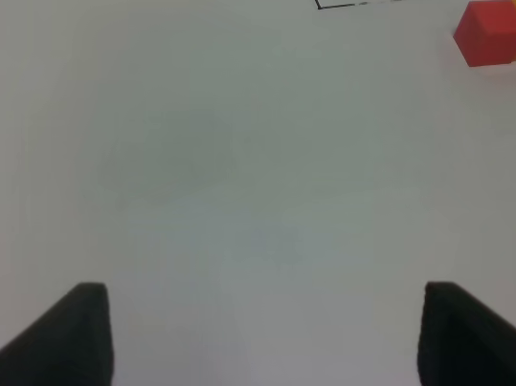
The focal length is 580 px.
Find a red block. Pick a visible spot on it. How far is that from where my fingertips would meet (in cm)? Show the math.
Where the fingertips would meet: pixel (271, 301), depth ≈ 12.4 cm
Red block: pixel (492, 32), depth ≈ 46.9 cm
Ahead = object depth − fingertip depth = 46.9 − 12.4 = 34.5 cm
Right of the fingertips ≈ 18.6 cm
Down from the fingertips ≈ -13.2 cm
Straight-line distance = √(ahead² + right² + down²) = √(34.5² + 18.6² + (-13.2)²) = 41.4 cm
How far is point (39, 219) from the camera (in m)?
0.38
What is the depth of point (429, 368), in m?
0.12
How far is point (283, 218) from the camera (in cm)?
39.6
